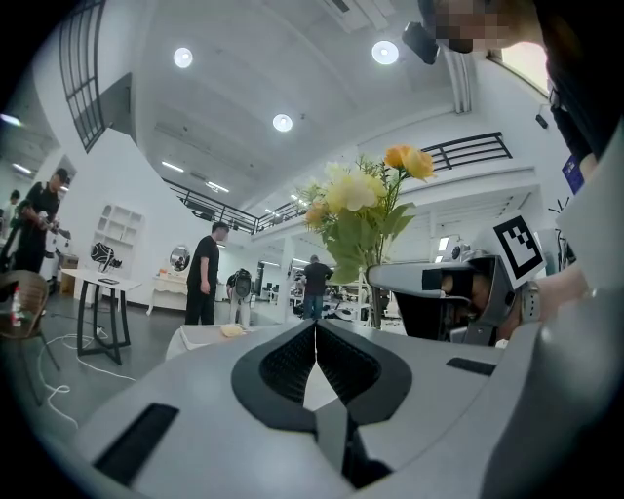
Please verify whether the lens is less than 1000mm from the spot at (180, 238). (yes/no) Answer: no
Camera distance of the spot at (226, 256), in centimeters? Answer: approx. 461.1cm
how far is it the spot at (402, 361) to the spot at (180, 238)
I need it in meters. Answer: approx. 3.559m
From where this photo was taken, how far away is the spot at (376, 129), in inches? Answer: approx. 114.6in
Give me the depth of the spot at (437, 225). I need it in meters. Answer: approx. 2.644m
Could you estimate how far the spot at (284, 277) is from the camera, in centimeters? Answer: approx. 343.8cm
